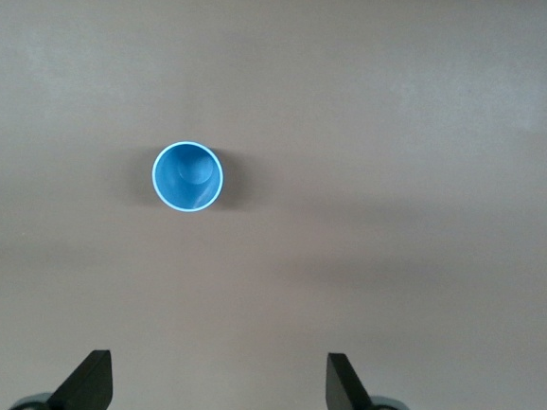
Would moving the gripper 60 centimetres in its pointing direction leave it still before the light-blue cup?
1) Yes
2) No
2
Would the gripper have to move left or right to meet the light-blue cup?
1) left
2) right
1
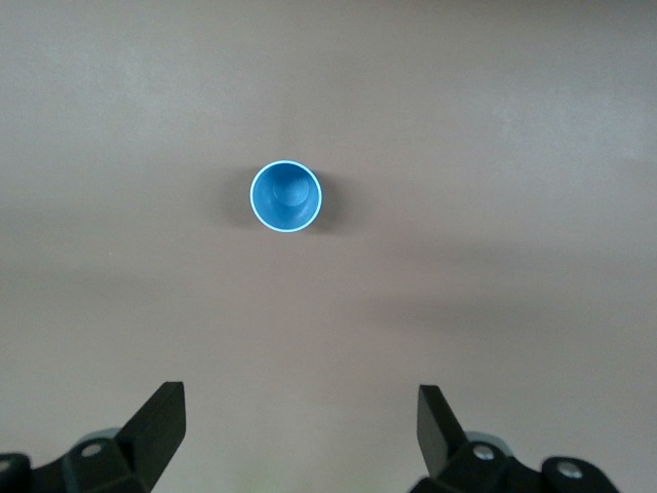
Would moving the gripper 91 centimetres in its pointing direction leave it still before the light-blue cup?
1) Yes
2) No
2
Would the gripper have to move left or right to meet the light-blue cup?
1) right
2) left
2
